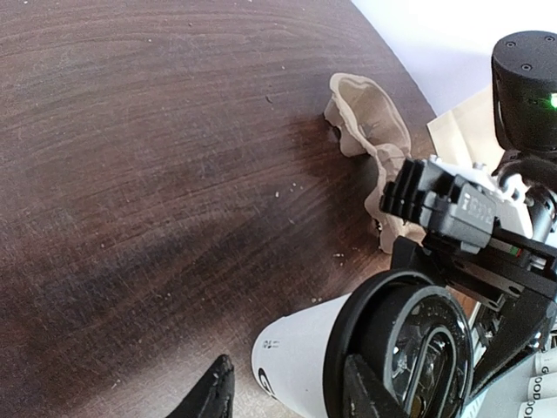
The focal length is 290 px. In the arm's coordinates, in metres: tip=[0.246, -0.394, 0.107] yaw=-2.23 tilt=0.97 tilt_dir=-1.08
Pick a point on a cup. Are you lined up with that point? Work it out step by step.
Cup: at (299, 357)
Going straight down, the gripper lands at: (209, 353)
Offset right in the picture ≈ 0.025 m
Offset up in the picture ≈ 0.002 m
Picture right, in the arm's axes = (cos(yaw), sin(yaw)) = (cos(-2.23), sin(-2.23)) = (-0.612, -0.790)
Picture up, in the arm's axes = (-sin(yaw), cos(yaw)) = (0.790, -0.612)
Move = offset right · picture right + offset up · picture up = 0.025 · (-0.612, -0.790) + 0.002 · (0.790, -0.612) = (-0.014, -0.021) m
New position = tip + move = (0.246, -0.394) + (-0.014, -0.021) = (0.232, -0.415) m
Length of the move = √((-0.014)² + (-0.021)²) = 0.025 m
Lined up (within 0.02 m)? 0.025 ≥ 0.02, so no
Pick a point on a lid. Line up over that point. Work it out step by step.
Lid: at (409, 340)
Going straight down, the gripper lands at: (209, 353)
Offset right in the picture ≈ 0.041 m
Offset up in the picture ≈ 0.008 m
Picture right, in the arm's axes = (cos(yaw), sin(yaw)) = (cos(-2.23), sin(-2.23)) = (-0.612, -0.790)
Picture up, in the arm's axes = (-sin(yaw), cos(yaw)) = (0.790, -0.612)
Move = offset right · picture right + offset up · picture up = 0.041 · (-0.612, -0.790) + 0.008 · (0.790, -0.612) = (-0.019, -0.037) m
New position = tip + move = (0.246, -0.394) + (-0.019, -0.037) = (0.227, -0.431) m
Length of the move = √((-0.019)² + (-0.037)²) = 0.042 m
Lined up already (within 0.02 m)? 0.042 ≥ 0.02, so no
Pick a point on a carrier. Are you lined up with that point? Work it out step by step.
Carrier: at (366, 122)
Going straight down, the gripper lands at: (209, 353)
Offset right in the picture ≈ 0.156 m
Offset up in the picture ≈ 0.251 m
Picture right, in the arm's axes = (cos(yaw), sin(yaw)) = (cos(-2.23), sin(-2.23)) = (-0.612, -0.790)
Picture up, in the arm's axes = (-sin(yaw), cos(yaw)) = (0.790, -0.612)
Move = offset right · picture right + offset up · picture up = 0.156 · (-0.612, -0.790) + 0.251 · (0.790, -0.612) = (0.103, -0.277) m
New position = tip + move = (0.246, -0.394) + (0.103, -0.277) = (0.349, -0.671) m
Length of the move = √(0.103² + (-0.277)²) = 0.296 m
Lined up (within 0.02 m)? 0.296 ≥ 0.02, so no
